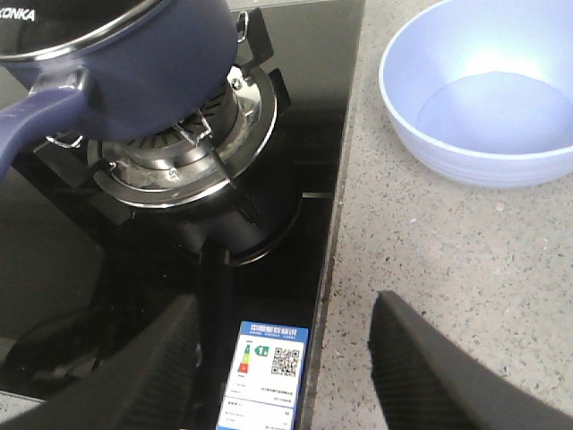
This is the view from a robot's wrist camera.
(1) Distance from camera to the spot at pixel [123, 275] minus distance to the spot at pixel [209, 413]: what is it?
Solution: 73 millimetres.
(2) Out of the spot at pixel [115, 85] and the spot at pixel [469, 127], which one is the farther away?
Solution: The spot at pixel [469, 127].
(3) So how far away from us is the spot at pixel [320, 268] in this picture?
Solution: 300 millimetres.
(4) Range to the spot at pixel [434, 281]?
Solution: 279 millimetres.
(5) how about the spot at pixel [154, 116], is it farther than 600 millimetres from the camera
Answer yes or no.
Solution: No.
